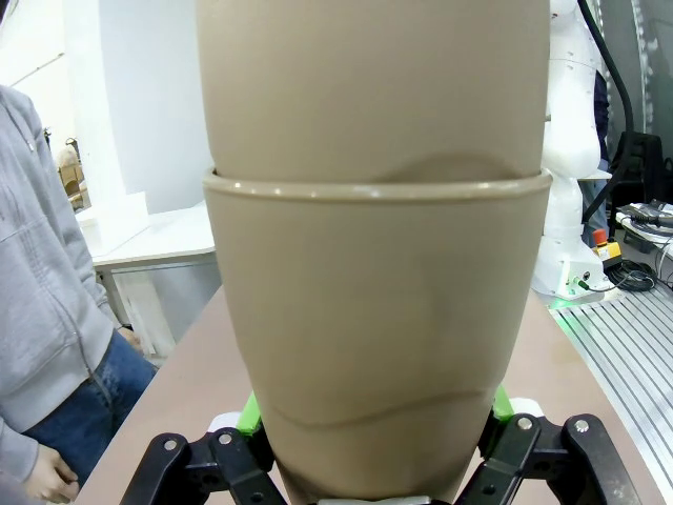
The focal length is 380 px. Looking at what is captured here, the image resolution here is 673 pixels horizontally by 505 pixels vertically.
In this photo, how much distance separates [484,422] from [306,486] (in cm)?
5.1

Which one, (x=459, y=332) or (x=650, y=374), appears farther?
(x=650, y=374)

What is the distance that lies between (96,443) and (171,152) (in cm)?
205.2

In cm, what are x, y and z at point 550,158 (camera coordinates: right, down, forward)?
(44.4, -21.1, 69.2)

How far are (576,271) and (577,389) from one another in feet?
1.670

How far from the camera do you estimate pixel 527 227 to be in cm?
6.1

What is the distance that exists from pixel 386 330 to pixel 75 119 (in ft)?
7.186

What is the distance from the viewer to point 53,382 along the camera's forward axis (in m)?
0.449

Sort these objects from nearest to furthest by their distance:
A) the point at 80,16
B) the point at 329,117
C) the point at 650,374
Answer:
the point at 329,117, the point at 650,374, the point at 80,16

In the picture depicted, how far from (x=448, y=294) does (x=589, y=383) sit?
45.1cm

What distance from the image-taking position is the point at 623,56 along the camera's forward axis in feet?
8.948

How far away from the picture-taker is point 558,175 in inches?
28.05

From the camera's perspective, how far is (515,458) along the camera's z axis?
7.7 centimetres

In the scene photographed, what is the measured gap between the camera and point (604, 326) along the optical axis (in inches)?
26.63

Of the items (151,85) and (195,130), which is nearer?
(151,85)

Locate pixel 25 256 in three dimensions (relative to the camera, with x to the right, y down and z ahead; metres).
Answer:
(-0.466, -0.005, 0.434)

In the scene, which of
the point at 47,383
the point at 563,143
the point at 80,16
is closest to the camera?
the point at 47,383

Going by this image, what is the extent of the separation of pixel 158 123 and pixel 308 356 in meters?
2.398

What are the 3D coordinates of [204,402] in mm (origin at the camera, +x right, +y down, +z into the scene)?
(-173, 186, 452)

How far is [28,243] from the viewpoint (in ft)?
1.448

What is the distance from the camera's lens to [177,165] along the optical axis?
7.412 feet

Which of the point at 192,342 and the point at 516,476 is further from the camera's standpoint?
the point at 192,342

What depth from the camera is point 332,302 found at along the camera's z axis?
6.2cm
